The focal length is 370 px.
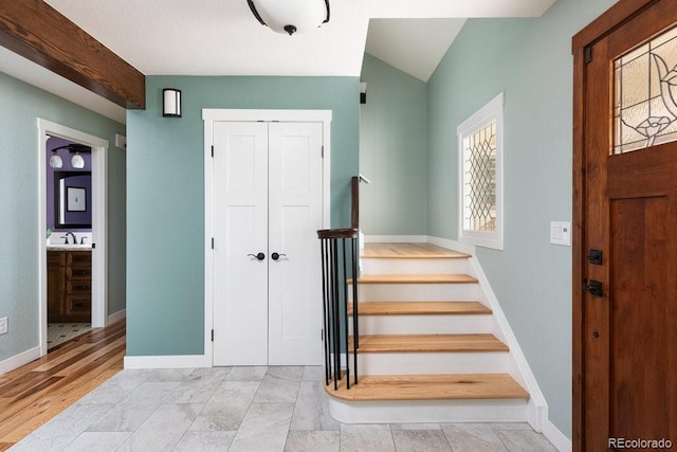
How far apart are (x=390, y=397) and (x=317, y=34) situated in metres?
2.30

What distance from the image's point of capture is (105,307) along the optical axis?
4.32 meters

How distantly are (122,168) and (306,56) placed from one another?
10.7ft

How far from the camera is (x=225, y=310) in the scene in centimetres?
308

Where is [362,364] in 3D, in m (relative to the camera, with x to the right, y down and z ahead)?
(0.16, 0.92, 2.46)

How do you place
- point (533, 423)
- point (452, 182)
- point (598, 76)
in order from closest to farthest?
point (598, 76), point (533, 423), point (452, 182)

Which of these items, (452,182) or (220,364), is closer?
(220,364)

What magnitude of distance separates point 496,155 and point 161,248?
274cm

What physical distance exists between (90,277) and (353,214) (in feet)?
11.5

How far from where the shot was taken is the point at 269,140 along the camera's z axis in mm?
3055

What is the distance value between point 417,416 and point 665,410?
121 cm

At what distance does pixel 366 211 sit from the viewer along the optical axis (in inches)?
192

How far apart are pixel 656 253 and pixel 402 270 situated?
1976 mm

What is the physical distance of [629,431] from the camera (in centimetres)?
155

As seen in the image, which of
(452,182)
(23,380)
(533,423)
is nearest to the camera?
(533,423)

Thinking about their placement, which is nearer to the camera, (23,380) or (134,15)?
(134,15)

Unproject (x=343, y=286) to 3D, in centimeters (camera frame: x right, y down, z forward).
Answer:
(4, 49, 304)

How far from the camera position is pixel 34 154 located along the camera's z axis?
3.37 m

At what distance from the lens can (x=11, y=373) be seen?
3.05 m

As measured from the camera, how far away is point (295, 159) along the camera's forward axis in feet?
10.1

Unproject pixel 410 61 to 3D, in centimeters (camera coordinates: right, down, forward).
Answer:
(88, -200, 452)

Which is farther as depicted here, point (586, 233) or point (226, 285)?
point (226, 285)

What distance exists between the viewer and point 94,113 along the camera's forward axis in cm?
418
